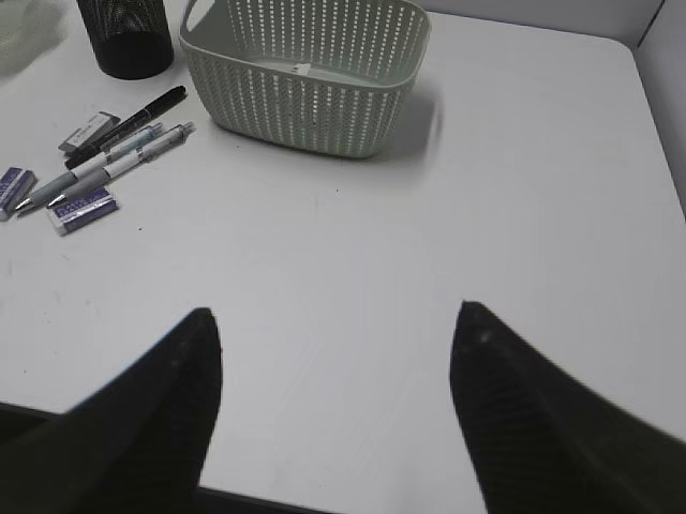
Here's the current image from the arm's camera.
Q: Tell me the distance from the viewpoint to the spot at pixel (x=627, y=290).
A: 0.418 metres
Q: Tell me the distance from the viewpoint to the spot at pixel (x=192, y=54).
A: 0.429 metres
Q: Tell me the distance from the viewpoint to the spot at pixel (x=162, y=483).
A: 0.084 metres
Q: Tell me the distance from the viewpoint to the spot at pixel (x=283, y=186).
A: 0.461 metres
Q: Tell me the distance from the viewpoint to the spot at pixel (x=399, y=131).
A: 0.520 metres
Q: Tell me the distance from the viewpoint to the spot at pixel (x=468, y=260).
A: 0.426 metres
